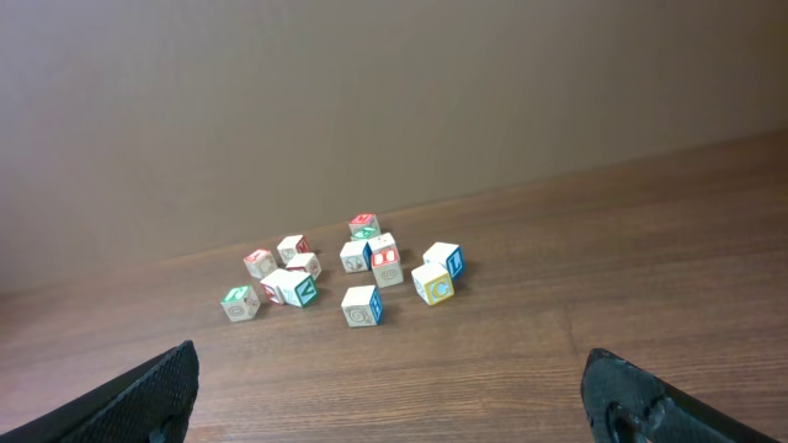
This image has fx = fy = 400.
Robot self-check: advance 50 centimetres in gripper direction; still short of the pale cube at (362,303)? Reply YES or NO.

NO

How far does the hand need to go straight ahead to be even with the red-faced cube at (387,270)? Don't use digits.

thirty-one centimetres

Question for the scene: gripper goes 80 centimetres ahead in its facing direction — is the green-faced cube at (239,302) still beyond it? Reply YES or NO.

NO

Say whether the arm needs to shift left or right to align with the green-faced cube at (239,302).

left

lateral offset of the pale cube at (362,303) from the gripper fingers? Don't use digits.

left three centimetres

